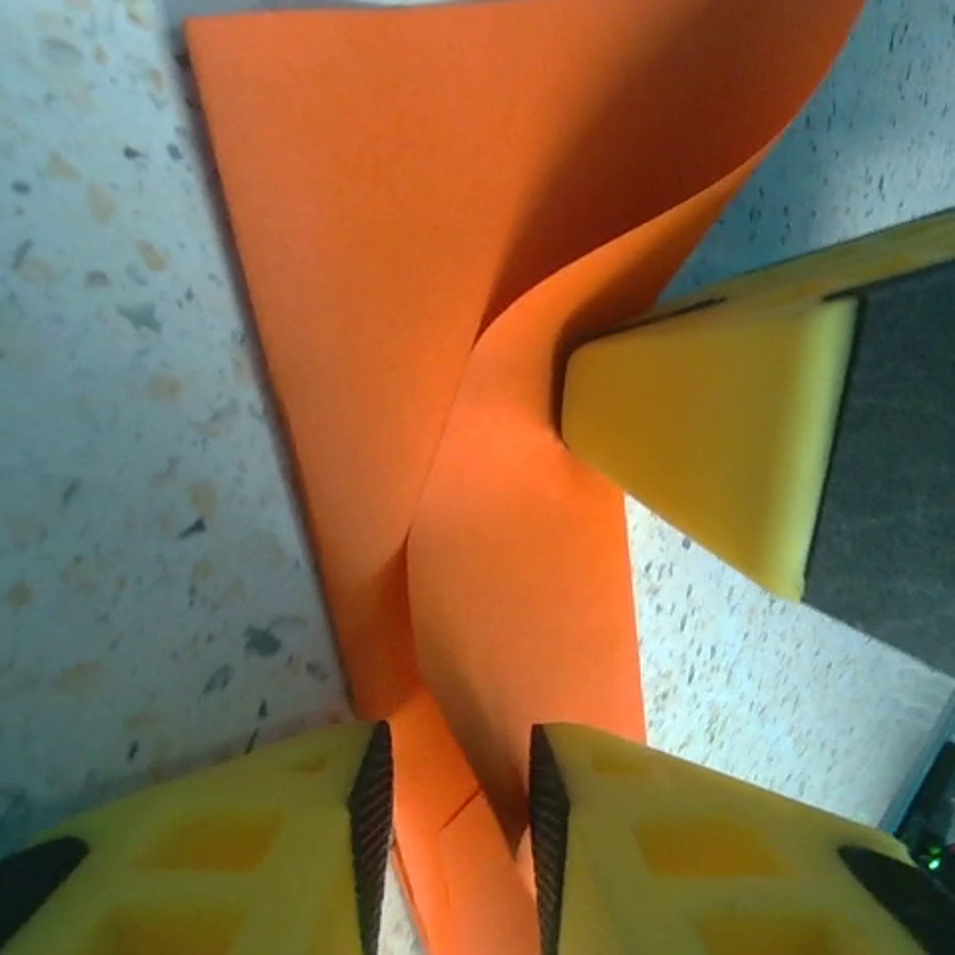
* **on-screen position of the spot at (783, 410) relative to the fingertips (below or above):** above
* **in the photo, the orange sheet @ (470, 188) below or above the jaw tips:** above
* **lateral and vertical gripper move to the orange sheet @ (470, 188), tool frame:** right by 0.001 metres, then up by 0.062 metres
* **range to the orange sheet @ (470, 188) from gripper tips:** 0.068 metres
